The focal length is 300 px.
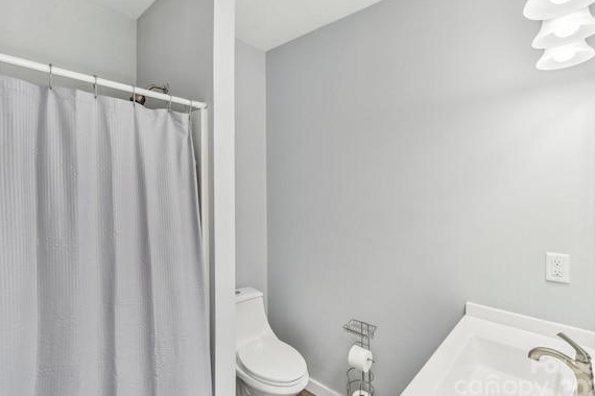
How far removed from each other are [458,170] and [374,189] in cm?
48

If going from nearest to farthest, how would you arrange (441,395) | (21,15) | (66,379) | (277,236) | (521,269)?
(441,395) → (66,379) → (521,269) → (21,15) → (277,236)

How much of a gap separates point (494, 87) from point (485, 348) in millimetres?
1163

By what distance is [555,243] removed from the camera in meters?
1.23

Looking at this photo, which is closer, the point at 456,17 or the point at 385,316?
the point at 456,17

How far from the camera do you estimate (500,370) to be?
46.4 inches

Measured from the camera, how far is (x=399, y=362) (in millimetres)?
1709

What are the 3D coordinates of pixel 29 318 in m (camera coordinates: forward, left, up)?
(0.97, 0.84, -0.38)

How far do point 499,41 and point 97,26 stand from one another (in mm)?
2203

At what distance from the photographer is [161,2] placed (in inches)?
68.2

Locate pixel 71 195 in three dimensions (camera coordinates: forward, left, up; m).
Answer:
(1.06, 0.79, 0.01)

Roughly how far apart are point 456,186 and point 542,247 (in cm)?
43

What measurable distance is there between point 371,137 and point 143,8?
162 cm

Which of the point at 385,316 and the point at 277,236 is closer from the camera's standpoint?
the point at 385,316

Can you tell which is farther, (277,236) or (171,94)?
(277,236)

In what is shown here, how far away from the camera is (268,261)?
245 centimetres

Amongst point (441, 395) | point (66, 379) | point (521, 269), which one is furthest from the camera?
point (521, 269)

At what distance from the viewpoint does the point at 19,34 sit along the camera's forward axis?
154 cm

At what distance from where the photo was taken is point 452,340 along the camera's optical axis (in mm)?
1206

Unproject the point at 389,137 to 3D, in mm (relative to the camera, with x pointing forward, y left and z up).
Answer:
(1736, -544, 360)

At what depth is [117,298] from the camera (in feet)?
3.75

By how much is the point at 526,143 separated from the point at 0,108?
6.38 feet

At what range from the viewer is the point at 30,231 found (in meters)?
0.98
